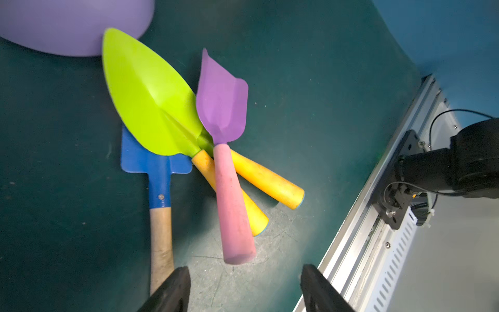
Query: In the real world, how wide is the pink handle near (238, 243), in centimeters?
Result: Around 2.0 centimeters across.
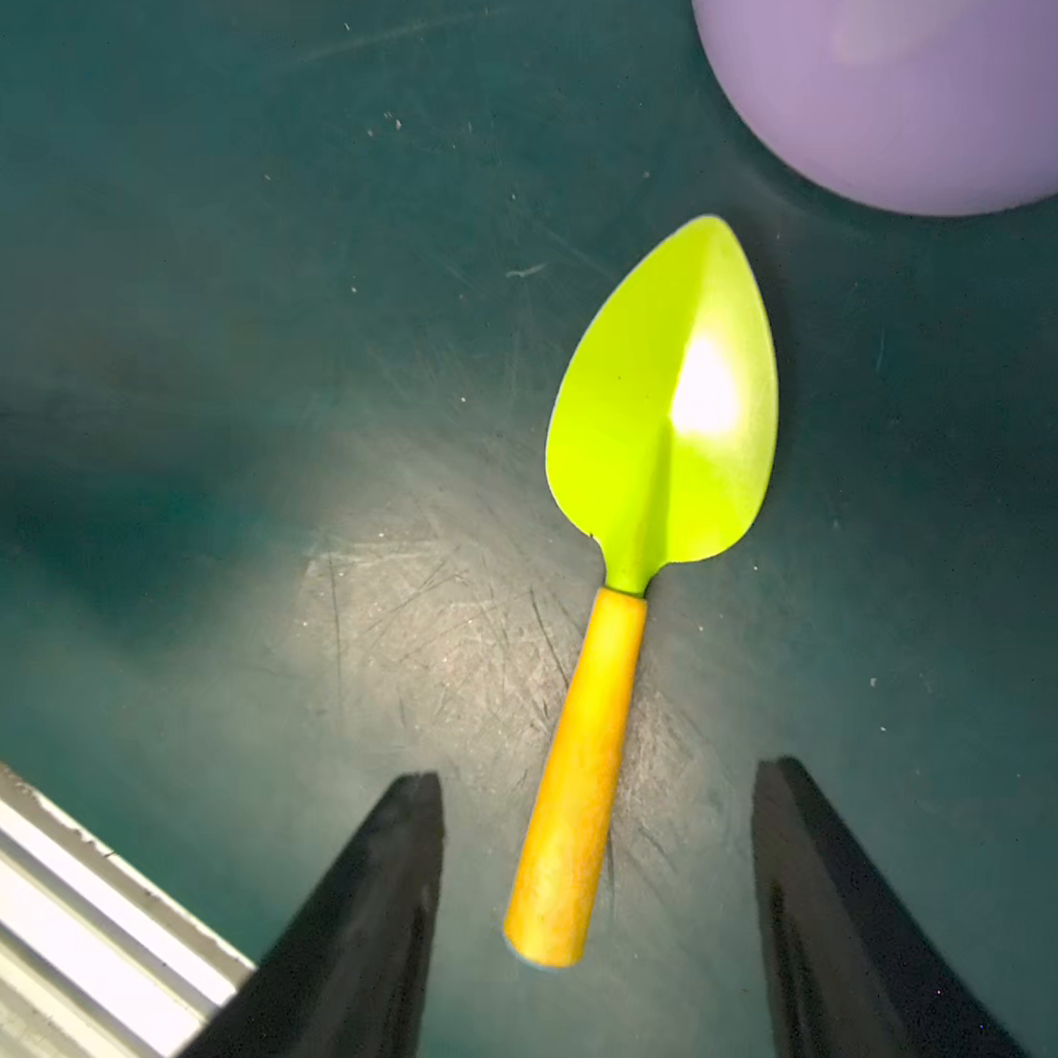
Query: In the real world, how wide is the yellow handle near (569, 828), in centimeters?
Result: Around 2.2 centimeters across.
